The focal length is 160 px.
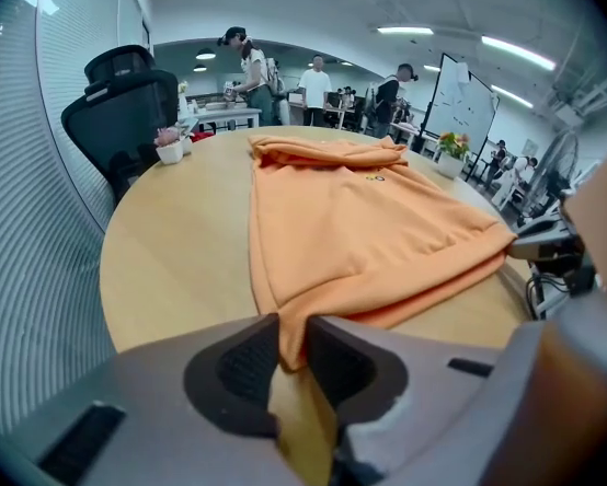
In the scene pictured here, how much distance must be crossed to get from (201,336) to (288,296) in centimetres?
7.0

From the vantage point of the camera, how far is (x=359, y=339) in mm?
73

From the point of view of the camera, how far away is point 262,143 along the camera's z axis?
0.970ft

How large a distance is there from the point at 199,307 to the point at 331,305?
10.3 centimetres

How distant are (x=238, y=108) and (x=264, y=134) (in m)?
1.220

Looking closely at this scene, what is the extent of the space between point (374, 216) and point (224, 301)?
0.186 m

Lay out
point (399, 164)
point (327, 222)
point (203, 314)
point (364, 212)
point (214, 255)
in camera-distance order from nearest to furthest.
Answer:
point (203, 314)
point (214, 255)
point (327, 222)
point (364, 212)
point (399, 164)

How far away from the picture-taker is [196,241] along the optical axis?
0.160 metres

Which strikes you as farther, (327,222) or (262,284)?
(327,222)

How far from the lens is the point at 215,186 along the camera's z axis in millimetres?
239

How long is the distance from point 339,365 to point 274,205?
0.171 metres

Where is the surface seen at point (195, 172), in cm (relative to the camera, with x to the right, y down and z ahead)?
(-21.5, -14.0, 27.4)

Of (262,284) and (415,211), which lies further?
(415,211)

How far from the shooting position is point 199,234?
0.546 feet

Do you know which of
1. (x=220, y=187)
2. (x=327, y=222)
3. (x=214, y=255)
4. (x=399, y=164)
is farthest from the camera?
(x=399, y=164)

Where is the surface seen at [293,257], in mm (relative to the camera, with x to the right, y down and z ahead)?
(-9, 13, 145)

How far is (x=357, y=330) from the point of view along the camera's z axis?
8.3cm

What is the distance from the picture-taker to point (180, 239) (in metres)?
0.159

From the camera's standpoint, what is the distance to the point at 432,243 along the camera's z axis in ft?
0.553

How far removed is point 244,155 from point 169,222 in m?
0.249

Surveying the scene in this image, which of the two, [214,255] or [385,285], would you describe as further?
[214,255]

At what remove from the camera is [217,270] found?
0.140 metres

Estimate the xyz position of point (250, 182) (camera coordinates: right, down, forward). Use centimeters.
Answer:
(-8.8, -10.1, 25.5)
